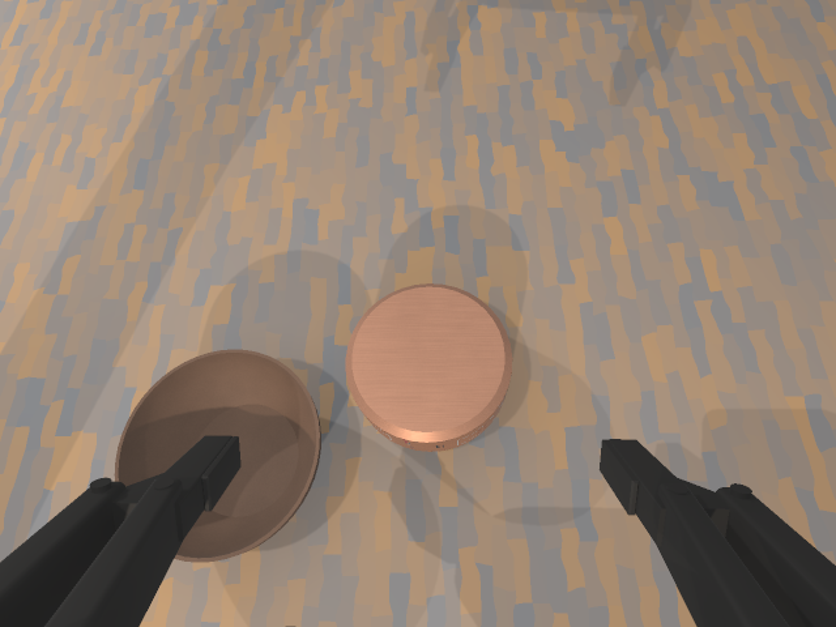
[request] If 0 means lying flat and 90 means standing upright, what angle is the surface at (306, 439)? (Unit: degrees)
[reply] approx. 52°
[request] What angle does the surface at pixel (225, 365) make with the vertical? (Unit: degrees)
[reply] approx. 19°
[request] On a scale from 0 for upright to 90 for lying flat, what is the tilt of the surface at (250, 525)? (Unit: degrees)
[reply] approx. 40°
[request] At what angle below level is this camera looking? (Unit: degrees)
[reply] approx. 66°
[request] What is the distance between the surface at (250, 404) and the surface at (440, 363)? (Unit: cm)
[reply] approx. 11.3 cm
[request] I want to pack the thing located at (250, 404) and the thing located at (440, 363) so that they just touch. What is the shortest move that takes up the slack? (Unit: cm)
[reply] approx. 1.9 cm
